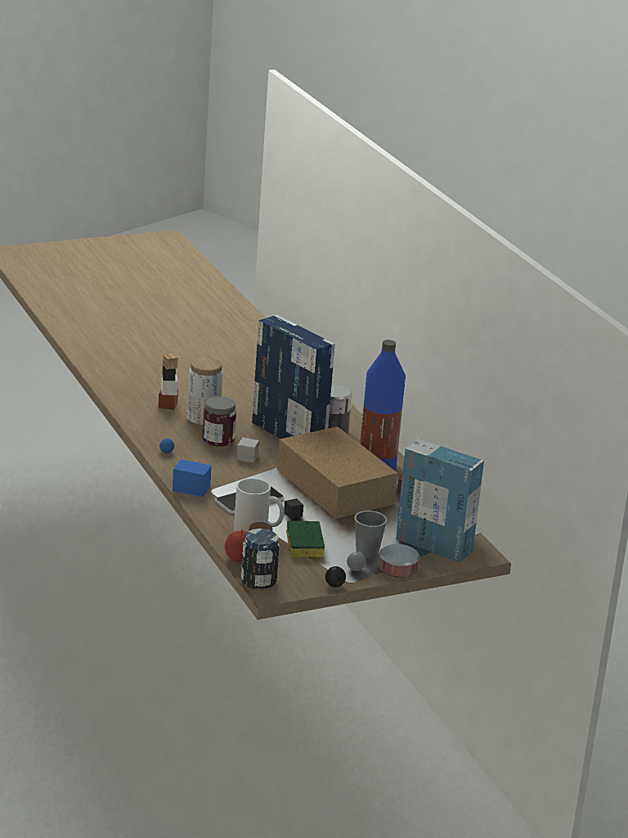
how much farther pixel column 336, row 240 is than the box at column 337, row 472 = 1.08 m
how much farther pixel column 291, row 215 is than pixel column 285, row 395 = 1.10 m
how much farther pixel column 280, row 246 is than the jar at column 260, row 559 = 1.79 m
